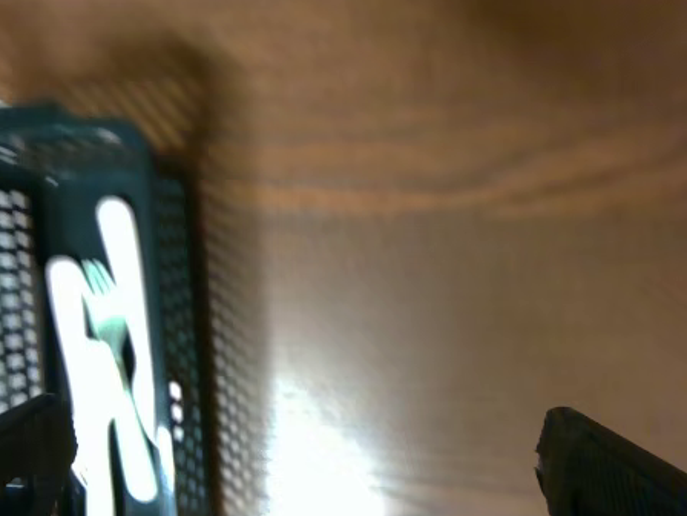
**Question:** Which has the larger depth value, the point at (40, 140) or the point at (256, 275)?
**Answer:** The point at (256, 275) is deeper.

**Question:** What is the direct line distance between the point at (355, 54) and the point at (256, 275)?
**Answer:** Approximately 144 mm.

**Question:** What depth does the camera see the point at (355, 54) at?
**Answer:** Depth: 290 mm.

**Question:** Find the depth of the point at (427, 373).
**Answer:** Close to 302 mm.

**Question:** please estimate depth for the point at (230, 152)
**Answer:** It's about 302 mm away.

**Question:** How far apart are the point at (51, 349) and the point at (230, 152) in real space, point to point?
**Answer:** I get 178 mm.

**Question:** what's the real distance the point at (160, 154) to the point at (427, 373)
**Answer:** I get 213 mm.

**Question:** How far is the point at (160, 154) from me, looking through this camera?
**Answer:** About 306 mm from the camera.

